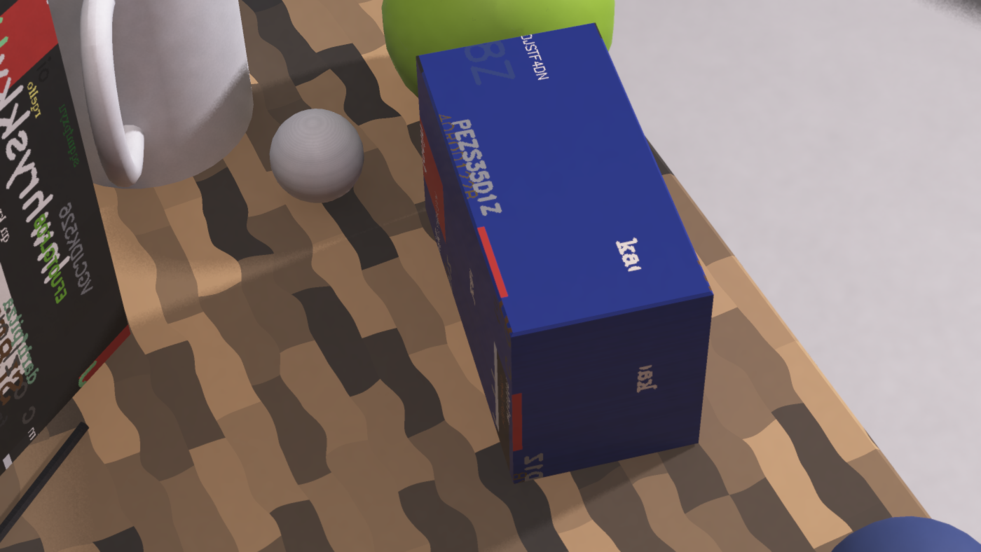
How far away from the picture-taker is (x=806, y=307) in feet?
5.88

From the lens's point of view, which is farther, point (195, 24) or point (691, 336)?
point (195, 24)

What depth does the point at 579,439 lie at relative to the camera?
1.966 ft

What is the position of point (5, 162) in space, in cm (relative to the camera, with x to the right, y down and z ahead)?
(-13.7, -3.2, 55.3)

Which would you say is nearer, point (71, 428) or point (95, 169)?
point (71, 428)

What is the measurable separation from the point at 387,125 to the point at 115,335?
134 millimetres

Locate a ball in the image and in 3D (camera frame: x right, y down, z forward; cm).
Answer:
(317, 155), at (-5.9, -4.1, 66.5)

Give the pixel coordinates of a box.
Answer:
(563, 252)

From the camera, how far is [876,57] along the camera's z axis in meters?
2.01

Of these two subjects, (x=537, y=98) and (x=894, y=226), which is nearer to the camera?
(x=537, y=98)

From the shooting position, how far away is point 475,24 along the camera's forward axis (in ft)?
2.15

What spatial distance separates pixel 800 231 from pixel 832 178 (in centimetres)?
7.8

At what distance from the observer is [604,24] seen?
2.224 ft

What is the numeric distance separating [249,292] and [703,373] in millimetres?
164

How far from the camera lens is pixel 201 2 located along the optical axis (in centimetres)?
65.1

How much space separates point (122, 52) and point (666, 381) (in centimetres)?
21.2

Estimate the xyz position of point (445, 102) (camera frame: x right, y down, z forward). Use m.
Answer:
(-0.014, -0.054, 0.615)

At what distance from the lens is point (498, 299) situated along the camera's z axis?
22.16 inches

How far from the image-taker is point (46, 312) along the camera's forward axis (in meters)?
0.60
